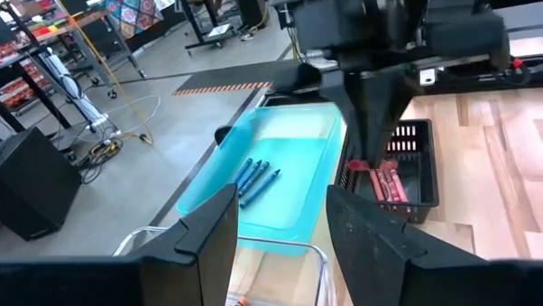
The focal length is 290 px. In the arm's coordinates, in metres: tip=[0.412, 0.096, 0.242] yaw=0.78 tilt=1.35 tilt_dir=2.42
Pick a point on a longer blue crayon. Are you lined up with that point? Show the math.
Longer blue crayon: at (255, 193)
Going straight down, the gripper lands: below the image
Offset right in the image ≈ -0.084 m
Offset up in the image ≈ 0.268 m
Image right, in the arm's axes = (cos(yaw), sin(yaw)) = (cos(0.78), sin(0.78)) = (0.711, 0.703)
Image up, in the arm's axes = (-sin(yaw), cos(yaw)) = (-0.703, 0.711)
Move = offset right * image right + offset up * image up = -0.084 * (0.711, 0.703) + 0.268 * (-0.703, 0.711) = (-0.248, 0.131) m
Target = tip + move = (0.412, 0.096) + (-0.248, 0.131) = (0.164, 0.227) m
Length of the move = sqrt((-0.248)^2 + 0.131^2) = 0.280 m
Lined up (within 0.02 m)? 0.280 >= 0.02, so no
